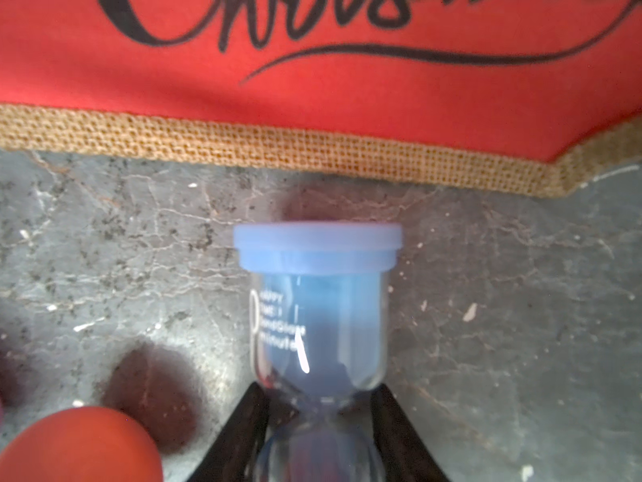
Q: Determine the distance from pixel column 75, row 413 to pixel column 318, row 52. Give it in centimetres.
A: 12.2
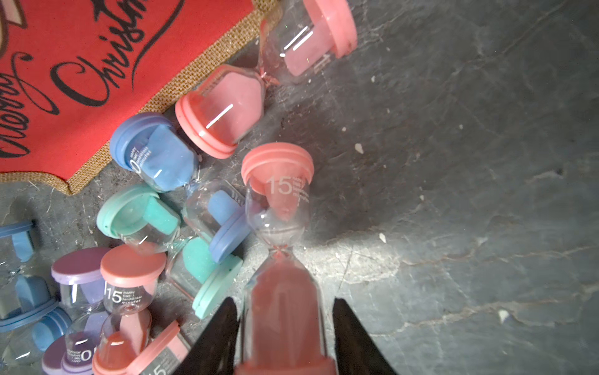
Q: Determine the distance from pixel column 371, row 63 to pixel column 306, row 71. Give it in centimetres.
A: 3.9
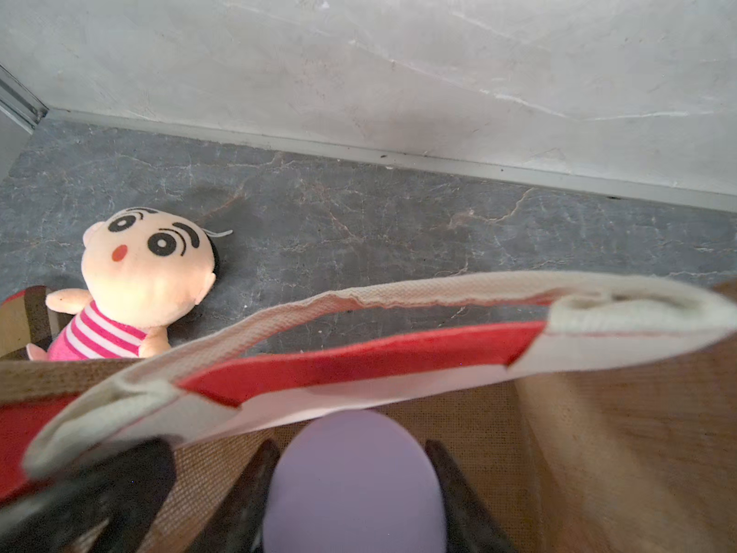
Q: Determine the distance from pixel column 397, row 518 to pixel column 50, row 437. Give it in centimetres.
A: 8.0
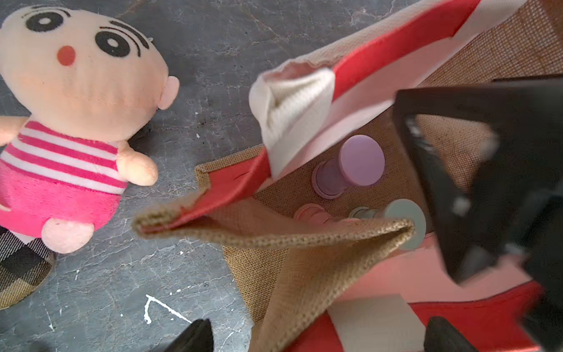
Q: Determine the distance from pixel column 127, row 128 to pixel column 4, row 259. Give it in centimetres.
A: 13.4
